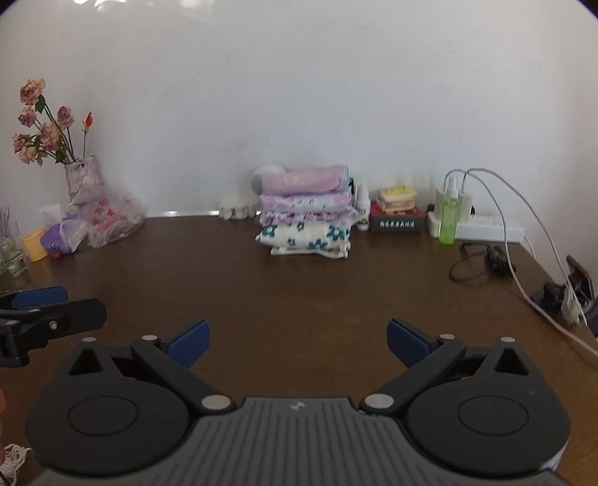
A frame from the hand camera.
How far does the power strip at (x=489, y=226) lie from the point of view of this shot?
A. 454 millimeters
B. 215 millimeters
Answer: A.
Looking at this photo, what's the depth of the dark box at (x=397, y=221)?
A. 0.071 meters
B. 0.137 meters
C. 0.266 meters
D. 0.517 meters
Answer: D.
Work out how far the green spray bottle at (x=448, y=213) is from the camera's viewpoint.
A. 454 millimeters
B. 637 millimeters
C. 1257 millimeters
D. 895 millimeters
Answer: A.
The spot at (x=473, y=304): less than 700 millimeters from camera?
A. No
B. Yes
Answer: B.
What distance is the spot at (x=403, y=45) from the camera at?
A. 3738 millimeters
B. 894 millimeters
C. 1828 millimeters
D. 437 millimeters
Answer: D.
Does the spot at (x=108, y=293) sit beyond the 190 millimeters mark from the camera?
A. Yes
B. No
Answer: A.
